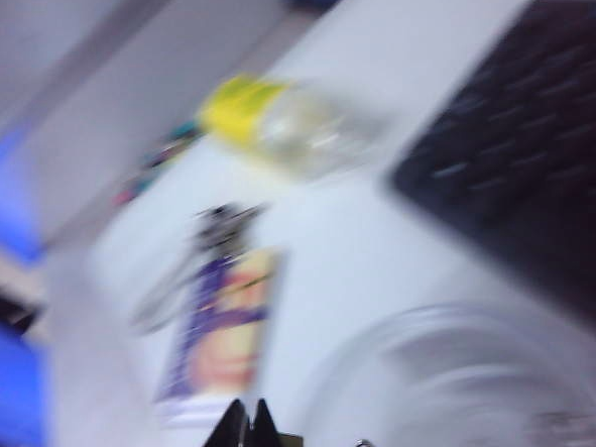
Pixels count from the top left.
As for the surface at (308,120) and the surface at (121,280), the farther away is the surface at (121,280).
Between the surface at (423,220) and the surface at (98,245), the greater distance from the camera belongs to the surface at (98,245).
The distance from the camera to the surface at (258,109) is 32.0 cm.
Checking the surface at (249,31) against the surface at (543,151), the farther from the camera turns out to be the surface at (249,31).
